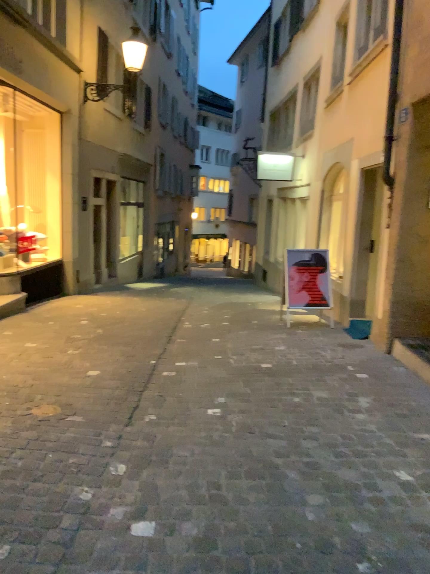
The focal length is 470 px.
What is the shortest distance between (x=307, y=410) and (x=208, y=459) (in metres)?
1.06

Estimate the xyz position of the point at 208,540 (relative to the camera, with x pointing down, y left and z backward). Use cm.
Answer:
(110, 2, -200)

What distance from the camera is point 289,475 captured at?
2559 millimetres

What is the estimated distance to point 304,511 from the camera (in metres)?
2.24

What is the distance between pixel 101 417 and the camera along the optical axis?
3.21 meters

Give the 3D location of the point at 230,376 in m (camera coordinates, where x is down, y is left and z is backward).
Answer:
(0.86, -0.15, -4.25)

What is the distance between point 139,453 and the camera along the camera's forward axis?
9.02 ft

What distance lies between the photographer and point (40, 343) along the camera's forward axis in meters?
4.93

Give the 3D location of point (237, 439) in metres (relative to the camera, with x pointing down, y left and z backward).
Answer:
(1.00, -0.15, -2.98)

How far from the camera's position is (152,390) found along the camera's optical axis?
12.5 ft

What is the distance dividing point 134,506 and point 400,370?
306 centimetres

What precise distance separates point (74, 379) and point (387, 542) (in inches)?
107

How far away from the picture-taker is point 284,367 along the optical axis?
4.52 m

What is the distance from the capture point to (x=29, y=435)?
2.87 meters

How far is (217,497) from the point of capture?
7.61ft

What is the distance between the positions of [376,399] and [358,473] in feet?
4.02
